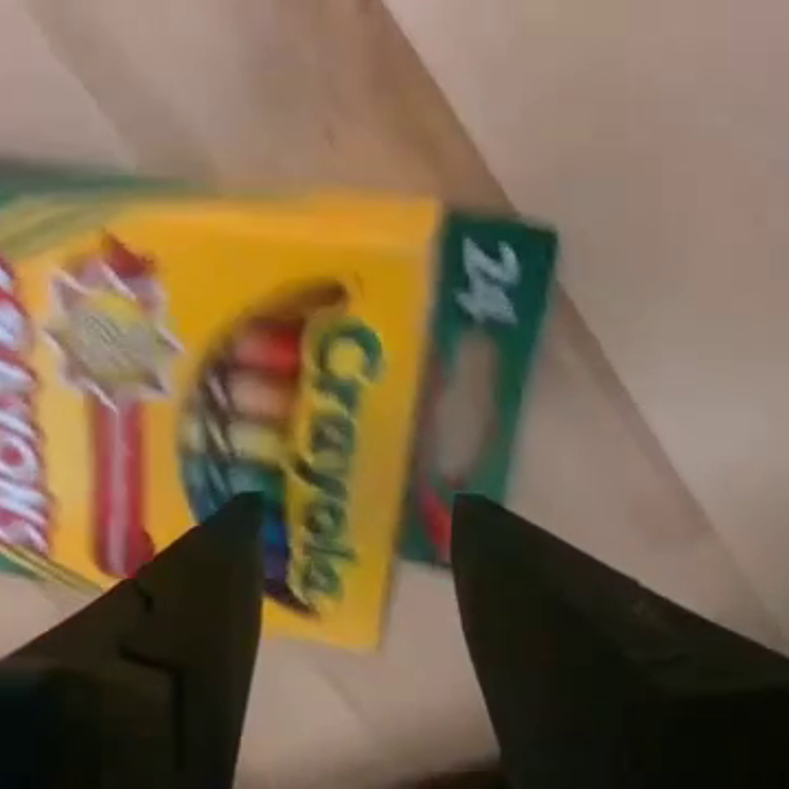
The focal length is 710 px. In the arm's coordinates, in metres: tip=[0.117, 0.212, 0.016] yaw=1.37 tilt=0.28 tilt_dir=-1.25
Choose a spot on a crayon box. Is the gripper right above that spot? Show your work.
Crayon box: pixel (158, 406)
Where the gripper would land: (376, 511)
Error right in the image: about -0.035 m
Error up in the image: about 0.014 m
Image right, in the arm's axes = (cos(yaw), sin(yaw)) = (cos(1.37), sin(1.37)) = (0.199, 0.980)
Image up, in the arm's axes = (-sin(yaw), cos(yaw)) = (-0.980, 0.199)
Move = error right * image right + error up * image up = -0.035 * (0.199, 0.980) + 0.014 * (-0.980, 0.199) = (-0.021, -0.032) m
New position = tip + move = (0.117, 0.212) + (-0.021, -0.032) = (0.096, 0.180) m
Distance to move = sqrt((-0.021)^2 + (-0.032)^2) = 0.038 m
Lined up (within 0.02 m)? 0.038 >= 0.02, so no
